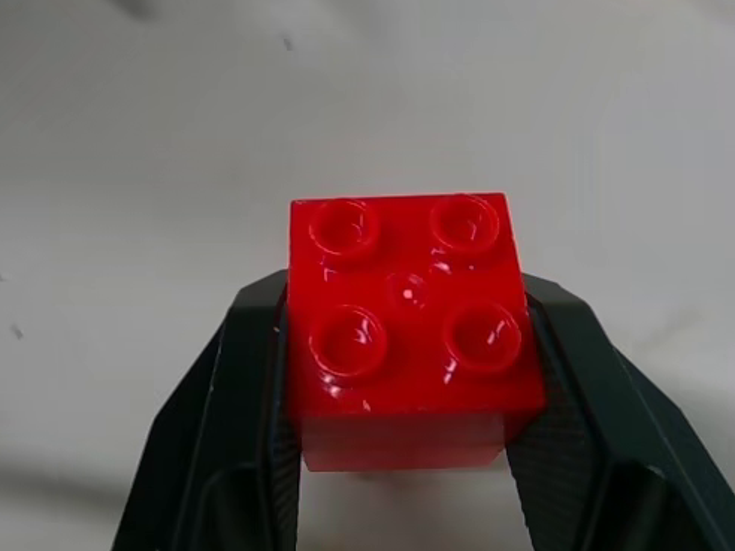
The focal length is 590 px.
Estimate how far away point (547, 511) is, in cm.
7.1
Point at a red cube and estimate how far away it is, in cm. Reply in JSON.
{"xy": [416, 372], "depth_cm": 7.3}
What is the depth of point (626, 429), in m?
0.06
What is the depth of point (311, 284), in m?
0.08
